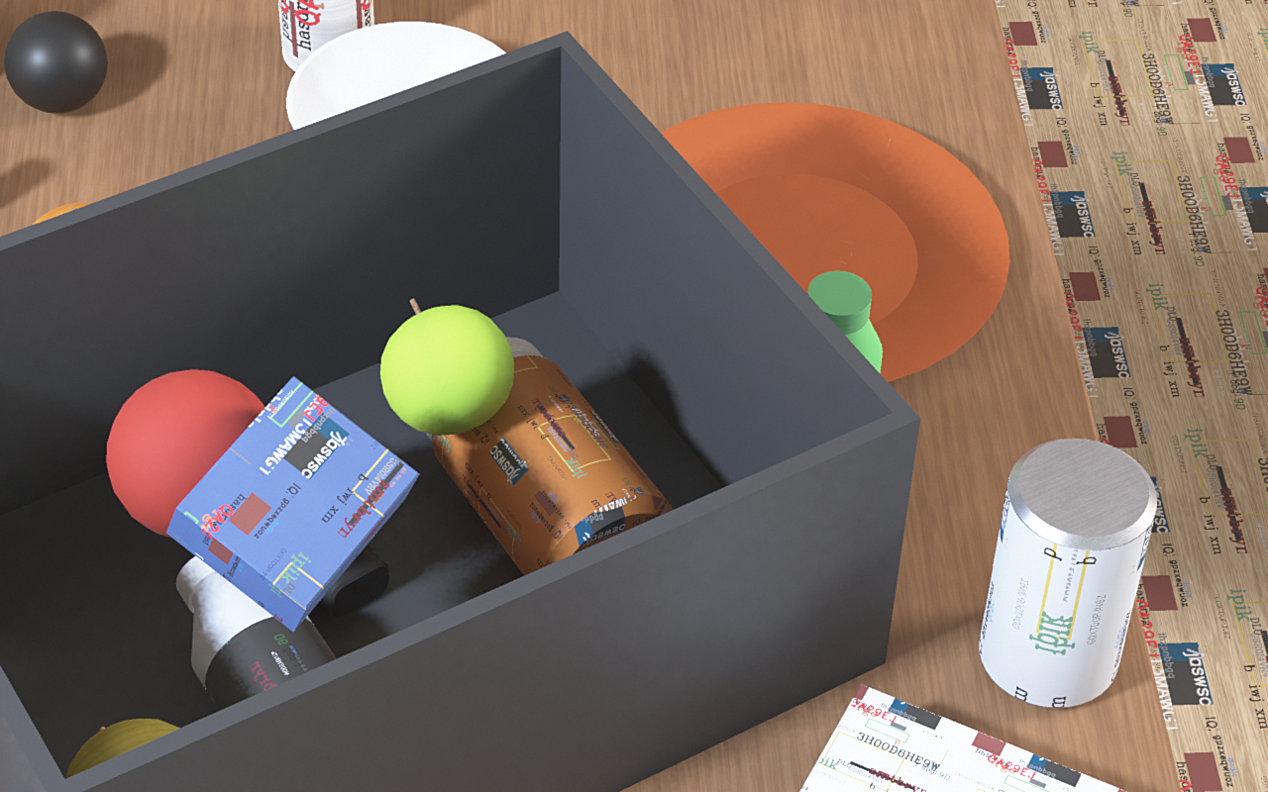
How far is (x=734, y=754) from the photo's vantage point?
1.305 metres

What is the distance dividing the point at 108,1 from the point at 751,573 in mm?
646

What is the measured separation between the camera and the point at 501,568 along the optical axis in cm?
137.4

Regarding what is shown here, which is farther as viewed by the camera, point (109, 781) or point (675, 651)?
point (675, 651)

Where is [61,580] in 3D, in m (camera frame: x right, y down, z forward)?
(-0.274, 0.088, 1.362)

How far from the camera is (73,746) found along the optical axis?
1.295 meters

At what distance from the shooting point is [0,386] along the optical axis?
1.332 meters

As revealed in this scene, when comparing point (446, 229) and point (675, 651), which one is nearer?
point (675, 651)

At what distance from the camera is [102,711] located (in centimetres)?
130.9

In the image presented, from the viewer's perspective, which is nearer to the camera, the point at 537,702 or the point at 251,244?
the point at 537,702

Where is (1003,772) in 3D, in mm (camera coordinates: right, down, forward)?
(163, 166, 1252)

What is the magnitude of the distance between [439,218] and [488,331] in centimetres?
12.4

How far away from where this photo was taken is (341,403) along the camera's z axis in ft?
4.746

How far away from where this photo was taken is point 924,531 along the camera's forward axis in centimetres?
140.1

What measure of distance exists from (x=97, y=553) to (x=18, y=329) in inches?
4.93

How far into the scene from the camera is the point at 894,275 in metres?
1.520

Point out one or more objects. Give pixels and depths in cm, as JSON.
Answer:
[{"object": "jar", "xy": [548, 469], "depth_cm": 132.2}, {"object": "box", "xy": [291, 503], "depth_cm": 120.2}]

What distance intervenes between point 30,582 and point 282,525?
0.219 metres
